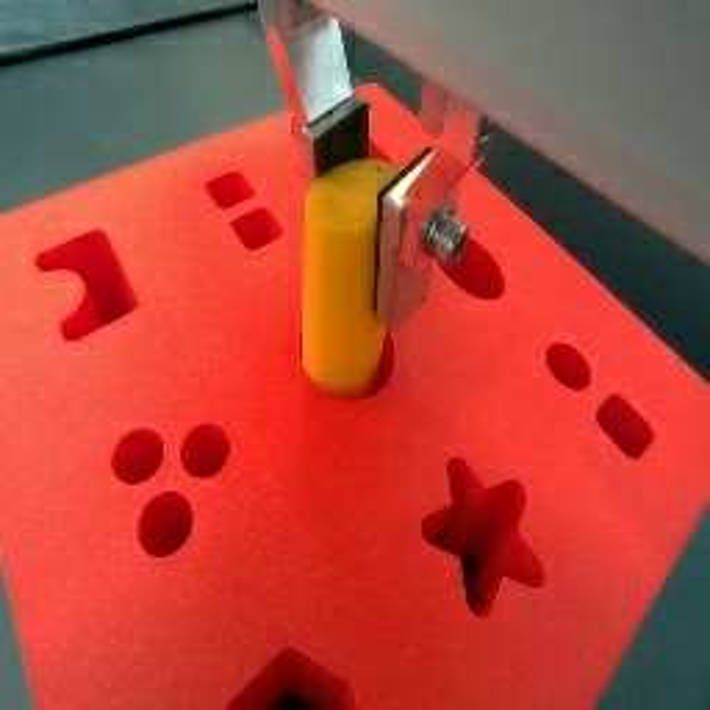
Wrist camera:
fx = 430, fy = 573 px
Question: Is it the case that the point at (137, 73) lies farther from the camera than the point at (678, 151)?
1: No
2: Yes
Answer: 2

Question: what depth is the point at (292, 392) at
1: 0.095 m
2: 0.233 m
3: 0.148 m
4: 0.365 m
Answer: 3

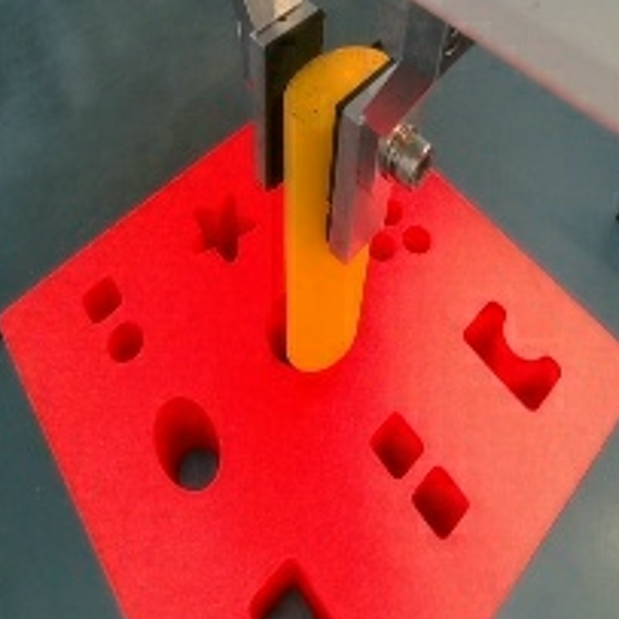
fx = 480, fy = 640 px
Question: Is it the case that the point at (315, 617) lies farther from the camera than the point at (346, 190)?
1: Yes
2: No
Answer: 1

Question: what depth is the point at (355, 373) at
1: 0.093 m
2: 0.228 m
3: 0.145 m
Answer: 2

